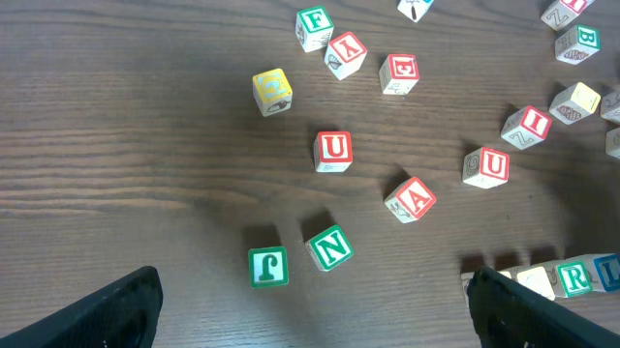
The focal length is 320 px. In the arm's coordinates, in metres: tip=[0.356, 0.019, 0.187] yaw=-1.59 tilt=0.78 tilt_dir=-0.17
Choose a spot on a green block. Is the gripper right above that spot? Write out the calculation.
Green block: at (267, 257)
Where the gripper would land: (279, 279)
Offset right in the picture ~ -0.010 m
Offset up in the picture ~ 0.017 m
Picture right, in the arm's axes = (cos(yaw), sin(yaw)) = (cos(-1.59), sin(-1.59)) = (-0.019, -1.000)
Picture up, in the arm's axes = (-sin(yaw), cos(yaw)) = (1.000, -0.019)
Move = offset right * picture right + offset up * picture up = -0.010 * (-0.019, -1.000) + 0.017 * (1.000, -0.019) = (0.017, 0.010) m
Goal = tip + move = (0.356, 0.019) + (0.017, 0.010) = (0.373, 0.029) m
Distance to move = sqrt(0.017**2 + 0.010**2) = 0.01972 m
Lined up (within 0.02 m)? 0.01972 < 0.02, so yes
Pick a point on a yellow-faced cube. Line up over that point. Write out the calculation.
Yellow-faced cube: at (272, 90)
Where the gripper would land: (279, 279)
Offset right in the picture ~ -0.013 m
Offset up in the picture ~ 0.169 m
Picture right, in the arm's axes = (cos(yaw), sin(yaw)) = (cos(-1.59), sin(-1.59)) = (-0.019, -1.000)
Picture up, in the arm's axes = (-sin(yaw), cos(yaw)) = (1.000, -0.019)
Move = offset right * picture right + offset up * picture up = -0.013 * (-0.019, -1.000) + 0.169 * (1.000, -0.019) = (0.169, 0.010) m
Goal = tip + move = (0.356, 0.019) + (0.169, 0.010) = (0.525, 0.029) m
Distance to move = sqrt(0.169**2 + 0.010**2) = 0.169 m
Lined up before the move (within 0.02 m)? 0.169 >= 0.02, so no
